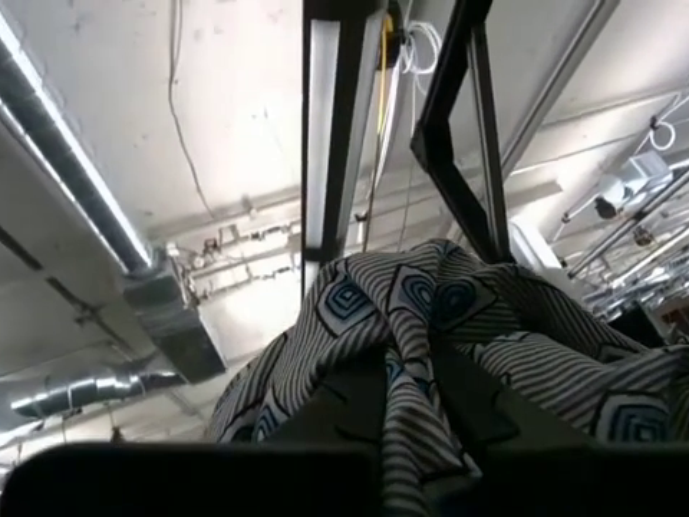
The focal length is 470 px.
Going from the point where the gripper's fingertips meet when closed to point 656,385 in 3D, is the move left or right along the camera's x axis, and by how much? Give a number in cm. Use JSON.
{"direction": "right", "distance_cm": 5.2}

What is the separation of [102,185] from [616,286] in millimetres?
5410

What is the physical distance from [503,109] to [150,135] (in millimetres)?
2007

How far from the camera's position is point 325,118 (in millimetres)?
1357

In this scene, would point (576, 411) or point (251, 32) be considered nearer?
point (576, 411)

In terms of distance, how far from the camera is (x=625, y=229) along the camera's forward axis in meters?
4.76

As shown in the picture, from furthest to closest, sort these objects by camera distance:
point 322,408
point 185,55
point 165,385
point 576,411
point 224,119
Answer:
point 165,385, point 224,119, point 185,55, point 576,411, point 322,408

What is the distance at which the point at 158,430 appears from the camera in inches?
196.48

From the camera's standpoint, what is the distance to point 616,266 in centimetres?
522.6

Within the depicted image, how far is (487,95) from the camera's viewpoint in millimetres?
591

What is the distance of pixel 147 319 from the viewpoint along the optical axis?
284.6 cm

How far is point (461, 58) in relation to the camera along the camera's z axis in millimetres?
601

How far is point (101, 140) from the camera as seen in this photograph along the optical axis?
7.005ft

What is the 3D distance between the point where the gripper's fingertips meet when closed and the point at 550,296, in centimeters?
3.9

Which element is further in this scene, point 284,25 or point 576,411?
point 284,25

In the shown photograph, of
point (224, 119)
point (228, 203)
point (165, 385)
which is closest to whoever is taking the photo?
point (224, 119)

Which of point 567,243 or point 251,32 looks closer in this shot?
point 251,32

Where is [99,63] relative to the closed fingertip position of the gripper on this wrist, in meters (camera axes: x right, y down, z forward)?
(-0.974, -0.784, 1.730)

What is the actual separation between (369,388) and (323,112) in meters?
1.34

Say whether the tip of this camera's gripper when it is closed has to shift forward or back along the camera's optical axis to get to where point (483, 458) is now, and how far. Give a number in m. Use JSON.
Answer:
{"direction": "back", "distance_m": 0.050}

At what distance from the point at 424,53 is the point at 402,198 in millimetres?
1278

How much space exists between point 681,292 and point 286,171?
5.41 meters

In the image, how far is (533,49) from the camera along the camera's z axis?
2464 mm

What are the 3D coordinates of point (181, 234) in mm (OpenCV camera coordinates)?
(-1018, -147, 2926)

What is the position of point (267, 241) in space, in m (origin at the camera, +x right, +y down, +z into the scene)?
(-0.530, -0.113, 3.228)

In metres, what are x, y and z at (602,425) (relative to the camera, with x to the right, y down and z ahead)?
(0.050, 0.033, 0.088)

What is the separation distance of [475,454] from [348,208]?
70.24 inches
